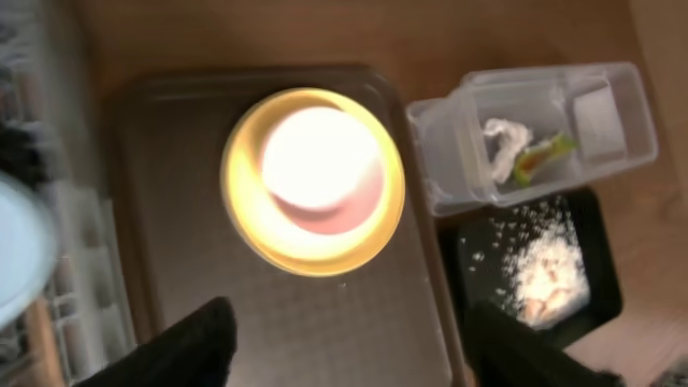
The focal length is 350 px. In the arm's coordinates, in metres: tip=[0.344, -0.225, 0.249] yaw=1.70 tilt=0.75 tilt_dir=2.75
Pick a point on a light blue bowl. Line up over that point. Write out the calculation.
Light blue bowl: pixel (27, 227)
Going straight down, the gripper lands at: (229, 273)
Offset right in the picture ≈ -0.128 m
Offset up in the picture ≈ 0.032 m
Picture right, in the arm's axes = (cos(yaw), sin(yaw)) = (cos(1.70), sin(1.70)) = (-0.129, 0.992)
Picture up, in the arm's axes = (-sin(yaw), cos(yaw)) = (-0.992, -0.129)
Move = offset right × picture right + offset up × picture up = -0.128 × (-0.129, 0.992) + 0.032 × (-0.992, -0.129) = (-0.015, -0.131) m
Goal = tip + move = (0.344, -0.225) + (-0.015, -0.131) = (0.329, -0.356) m
Distance to move = √((-0.015)² + (-0.131)²) = 0.132 m
Lined up before the move (within 0.02 m)? 0.132 ≥ 0.02, so no
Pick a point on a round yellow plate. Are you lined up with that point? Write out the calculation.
Round yellow plate: pixel (312, 254)
Going straight down, the gripper lands at: (229, 273)
Offset right in the picture ≈ 0.076 m
Offset up in the picture ≈ 0.019 m
Picture right, in the arm's axes = (cos(yaw), sin(yaw)) = (cos(1.70), sin(1.70)) = (-0.129, 0.992)
Picture up, in the arm's axes = (-sin(yaw), cos(yaw)) = (-0.992, -0.129)
Move = offset right × picture right + offset up × picture up = 0.076 × (-0.129, 0.992) + 0.019 × (-0.992, -0.129) = (-0.029, 0.073) m
Goal = tip + move = (0.344, -0.225) + (-0.029, 0.073) = (0.315, -0.152) m
Distance to move = √((-0.029)² + 0.073²) = 0.079 m
Lined up (within 0.02 m)? 0.079 ≥ 0.02, so no
